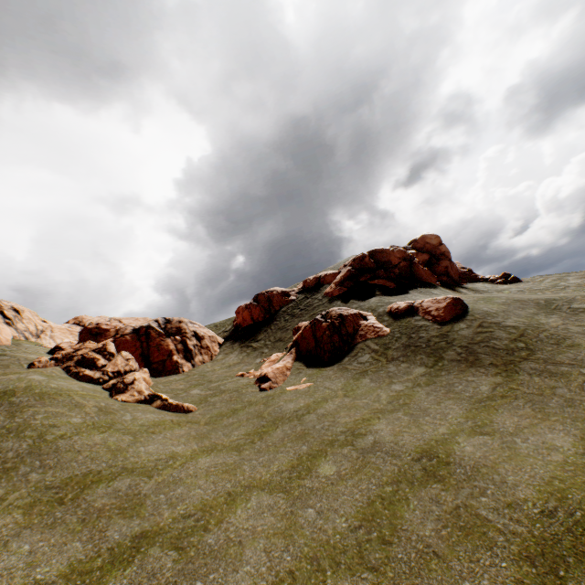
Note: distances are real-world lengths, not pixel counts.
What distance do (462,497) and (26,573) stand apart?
33.5ft

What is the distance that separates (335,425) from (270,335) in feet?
56.4

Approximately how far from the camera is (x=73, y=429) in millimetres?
11750

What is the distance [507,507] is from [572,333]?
12571mm

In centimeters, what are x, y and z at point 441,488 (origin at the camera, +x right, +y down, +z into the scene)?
(392, 518, 772)

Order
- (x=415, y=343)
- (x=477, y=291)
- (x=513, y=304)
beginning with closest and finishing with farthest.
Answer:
1. (x=415, y=343)
2. (x=513, y=304)
3. (x=477, y=291)

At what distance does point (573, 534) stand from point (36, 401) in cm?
1848

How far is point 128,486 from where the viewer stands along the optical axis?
9.09 meters

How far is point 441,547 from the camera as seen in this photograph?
6.35 metres

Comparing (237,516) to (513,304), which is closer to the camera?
(237,516)

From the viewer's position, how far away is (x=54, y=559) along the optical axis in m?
6.84

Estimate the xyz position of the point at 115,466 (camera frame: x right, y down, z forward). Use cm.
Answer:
(-608, 598, 1005)

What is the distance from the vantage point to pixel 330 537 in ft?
22.9

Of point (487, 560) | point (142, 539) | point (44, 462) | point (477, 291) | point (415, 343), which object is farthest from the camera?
point (477, 291)

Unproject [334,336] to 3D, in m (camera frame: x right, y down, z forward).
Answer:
(2.97, 3.17, 20.91)

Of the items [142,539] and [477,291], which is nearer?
[142,539]

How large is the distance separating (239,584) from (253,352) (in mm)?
20509

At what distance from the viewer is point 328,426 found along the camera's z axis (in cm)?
1207

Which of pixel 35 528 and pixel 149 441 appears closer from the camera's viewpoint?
pixel 35 528

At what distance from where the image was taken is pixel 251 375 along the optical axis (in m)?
21.3

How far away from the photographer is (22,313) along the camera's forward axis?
45.0m

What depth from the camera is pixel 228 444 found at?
11.8 metres

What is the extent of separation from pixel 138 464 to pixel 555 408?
586 inches
